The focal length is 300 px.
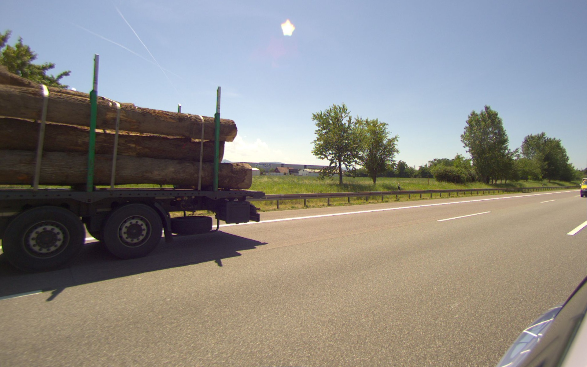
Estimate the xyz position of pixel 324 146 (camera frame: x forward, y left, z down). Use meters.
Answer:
(27.59, -3.16, -2.88)

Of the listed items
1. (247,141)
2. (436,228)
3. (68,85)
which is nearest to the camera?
(68,85)

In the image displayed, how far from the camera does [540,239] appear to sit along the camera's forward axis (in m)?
7.69

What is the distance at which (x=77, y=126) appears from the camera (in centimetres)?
546

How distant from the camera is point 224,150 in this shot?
7489mm

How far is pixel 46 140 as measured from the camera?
5.13 m

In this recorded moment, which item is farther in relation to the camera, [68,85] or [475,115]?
[475,115]

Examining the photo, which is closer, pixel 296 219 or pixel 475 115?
pixel 296 219

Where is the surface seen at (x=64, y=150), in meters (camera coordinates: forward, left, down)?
(5.28, 3.91, -0.49)

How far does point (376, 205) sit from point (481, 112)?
45730 millimetres

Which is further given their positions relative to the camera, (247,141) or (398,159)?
(398,159)

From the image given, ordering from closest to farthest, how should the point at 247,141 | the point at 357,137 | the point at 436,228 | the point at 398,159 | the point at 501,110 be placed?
the point at 247,141, the point at 436,228, the point at 357,137, the point at 398,159, the point at 501,110

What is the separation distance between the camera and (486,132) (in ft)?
166

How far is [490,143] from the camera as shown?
175ft

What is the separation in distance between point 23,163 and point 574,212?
20.1 metres

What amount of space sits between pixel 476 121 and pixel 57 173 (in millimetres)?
60769

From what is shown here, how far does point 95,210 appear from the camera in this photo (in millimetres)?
5361

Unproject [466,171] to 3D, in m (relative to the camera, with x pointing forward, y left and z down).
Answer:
(42.76, -24.95, -1.15)

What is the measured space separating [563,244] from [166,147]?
9.33 m

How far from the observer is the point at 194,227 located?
680 centimetres

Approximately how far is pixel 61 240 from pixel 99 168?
1.29 metres

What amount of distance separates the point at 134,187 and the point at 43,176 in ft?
6.42

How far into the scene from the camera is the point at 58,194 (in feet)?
16.3
